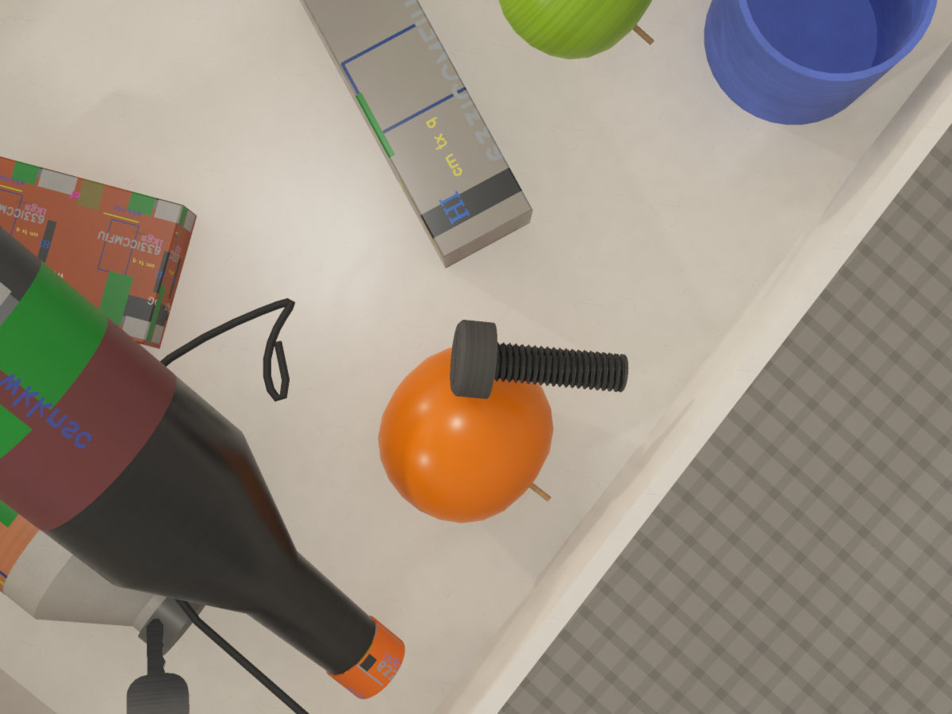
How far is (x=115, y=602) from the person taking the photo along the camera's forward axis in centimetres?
57.1

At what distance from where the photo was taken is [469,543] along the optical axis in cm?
62.6

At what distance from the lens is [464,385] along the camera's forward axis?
53.7 centimetres

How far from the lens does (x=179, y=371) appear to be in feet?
2.067

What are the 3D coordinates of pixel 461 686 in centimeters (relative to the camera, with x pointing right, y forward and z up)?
(-0.6, 59.5, -14.1)

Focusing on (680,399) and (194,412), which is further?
(680,399)

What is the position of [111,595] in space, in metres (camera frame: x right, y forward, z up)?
(-0.149, 0.569, -0.098)

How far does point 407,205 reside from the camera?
0.634 m

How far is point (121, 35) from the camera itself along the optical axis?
0.638 metres

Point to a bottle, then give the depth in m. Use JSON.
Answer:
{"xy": [155, 478], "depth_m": 0.498}

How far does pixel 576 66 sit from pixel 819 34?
11.2 centimetres

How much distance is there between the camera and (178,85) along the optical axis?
0.637 meters

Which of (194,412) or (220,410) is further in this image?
(220,410)

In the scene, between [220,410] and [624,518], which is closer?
[624,518]

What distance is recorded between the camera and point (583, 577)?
1.669ft

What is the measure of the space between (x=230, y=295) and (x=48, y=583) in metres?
0.152

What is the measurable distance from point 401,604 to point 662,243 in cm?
20.2

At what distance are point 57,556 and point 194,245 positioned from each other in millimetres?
157
